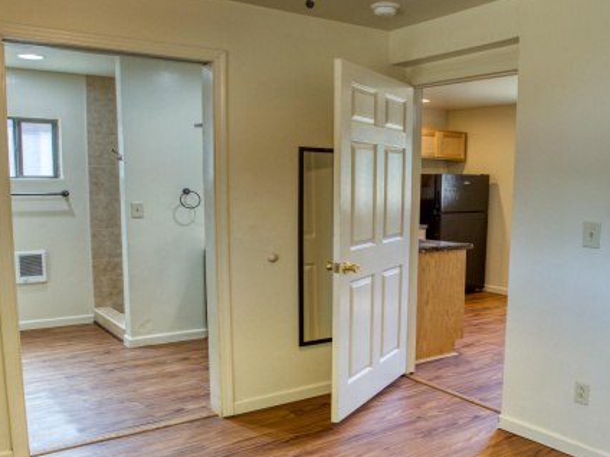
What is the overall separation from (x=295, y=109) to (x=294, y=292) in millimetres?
1078

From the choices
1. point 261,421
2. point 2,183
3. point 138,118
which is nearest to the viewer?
point 2,183

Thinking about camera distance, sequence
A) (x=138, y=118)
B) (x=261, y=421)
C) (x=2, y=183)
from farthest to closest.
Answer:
(x=138, y=118) > (x=261, y=421) > (x=2, y=183)

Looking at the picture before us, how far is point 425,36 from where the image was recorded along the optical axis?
11.3ft

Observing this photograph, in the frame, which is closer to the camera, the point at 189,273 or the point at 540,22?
the point at 540,22

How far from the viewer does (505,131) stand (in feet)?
23.0

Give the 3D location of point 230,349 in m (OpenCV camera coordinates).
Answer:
(-0.40, 0.70, 3.31)

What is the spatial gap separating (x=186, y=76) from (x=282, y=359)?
2614 mm

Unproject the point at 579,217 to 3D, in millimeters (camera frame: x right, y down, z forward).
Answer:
(1305, -51, 2602)

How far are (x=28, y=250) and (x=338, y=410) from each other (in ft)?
11.7

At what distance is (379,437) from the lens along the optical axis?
2.97 m

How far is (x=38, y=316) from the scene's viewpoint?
5.48 metres

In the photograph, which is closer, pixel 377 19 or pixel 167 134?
pixel 377 19

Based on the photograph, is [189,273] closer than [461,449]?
No

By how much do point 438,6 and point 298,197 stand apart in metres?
1.31

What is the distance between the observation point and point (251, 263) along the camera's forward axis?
3.35 metres

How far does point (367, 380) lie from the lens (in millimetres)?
3349

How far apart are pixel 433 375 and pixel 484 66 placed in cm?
208

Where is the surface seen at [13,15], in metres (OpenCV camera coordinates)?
(-1.25, -0.92, 2.76)

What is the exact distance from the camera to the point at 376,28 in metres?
3.63

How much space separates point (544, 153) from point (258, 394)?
2104 mm

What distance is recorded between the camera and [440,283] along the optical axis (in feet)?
14.2

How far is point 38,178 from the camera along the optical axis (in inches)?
215
